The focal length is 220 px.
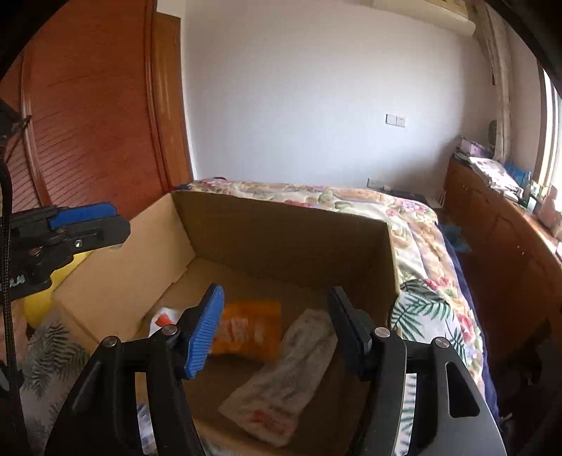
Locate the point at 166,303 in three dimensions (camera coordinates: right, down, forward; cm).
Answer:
(-16.0, 10.5, 27.6)

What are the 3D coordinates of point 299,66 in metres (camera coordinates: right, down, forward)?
(0.193, -1.358, 1.378)

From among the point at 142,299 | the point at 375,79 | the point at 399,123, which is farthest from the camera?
the point at 399,123

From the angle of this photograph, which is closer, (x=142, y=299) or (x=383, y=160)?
(x=142, y=299)

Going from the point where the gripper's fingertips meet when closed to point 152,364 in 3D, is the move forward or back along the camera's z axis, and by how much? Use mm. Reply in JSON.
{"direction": "back", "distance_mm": 74}

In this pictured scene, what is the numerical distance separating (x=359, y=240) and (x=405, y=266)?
592 mm

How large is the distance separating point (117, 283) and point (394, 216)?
107.9 centimetres

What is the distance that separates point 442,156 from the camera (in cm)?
142.2

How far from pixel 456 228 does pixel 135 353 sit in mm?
1836

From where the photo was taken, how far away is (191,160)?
2.12 metres

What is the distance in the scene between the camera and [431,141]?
1392 mm

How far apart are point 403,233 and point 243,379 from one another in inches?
35.57

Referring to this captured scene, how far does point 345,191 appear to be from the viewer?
1.15 metres

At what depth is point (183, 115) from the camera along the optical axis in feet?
5.98

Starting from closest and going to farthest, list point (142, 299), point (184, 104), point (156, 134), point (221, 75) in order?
point (142, 299) → point (156, 134) → point (221, 75) → point (184, 104)

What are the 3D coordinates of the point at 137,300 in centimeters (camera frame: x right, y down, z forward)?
(-19.3, 9.4, 24.6)

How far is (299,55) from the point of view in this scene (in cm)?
131.7

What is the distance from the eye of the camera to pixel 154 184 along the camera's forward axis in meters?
1.05

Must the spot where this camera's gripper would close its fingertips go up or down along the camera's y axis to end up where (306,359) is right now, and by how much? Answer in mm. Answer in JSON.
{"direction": "down", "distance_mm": 98}

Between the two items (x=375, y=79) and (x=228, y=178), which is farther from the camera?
(x=228, y=178)

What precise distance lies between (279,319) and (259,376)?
0.07m

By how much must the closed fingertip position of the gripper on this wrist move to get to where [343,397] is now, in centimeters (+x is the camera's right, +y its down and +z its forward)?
(6.4, 12.2, 2.6)

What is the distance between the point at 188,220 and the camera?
32.2cm

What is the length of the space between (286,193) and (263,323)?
3.206 ft

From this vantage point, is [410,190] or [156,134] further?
[410,190]

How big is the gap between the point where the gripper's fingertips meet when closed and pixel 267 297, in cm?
17.2

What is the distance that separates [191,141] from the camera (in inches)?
79.91
